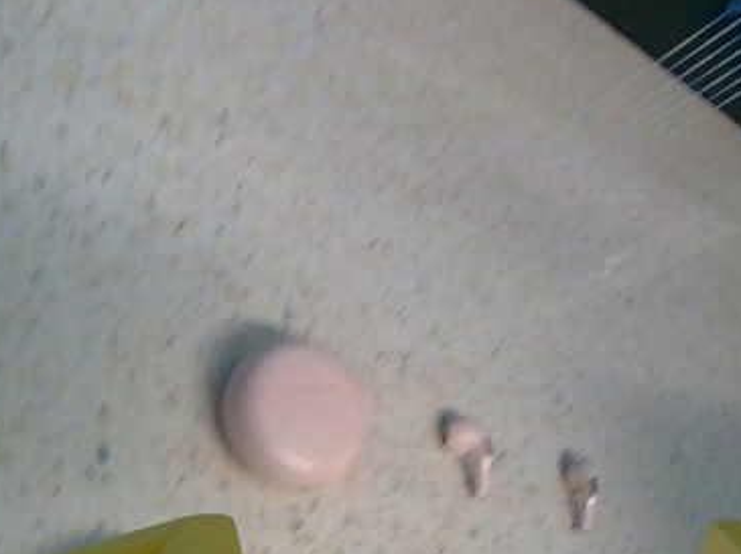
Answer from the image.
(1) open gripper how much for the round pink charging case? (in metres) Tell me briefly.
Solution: About 0.050 metres.
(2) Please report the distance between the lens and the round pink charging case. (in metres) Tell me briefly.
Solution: The depth is 0.247 metres.
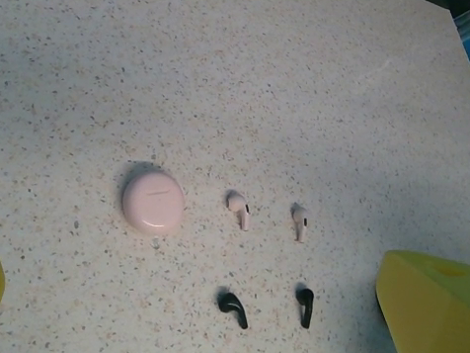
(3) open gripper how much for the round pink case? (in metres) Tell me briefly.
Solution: About 0.050 metres.
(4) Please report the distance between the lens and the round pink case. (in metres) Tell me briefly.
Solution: The depth is 0.294 metres.
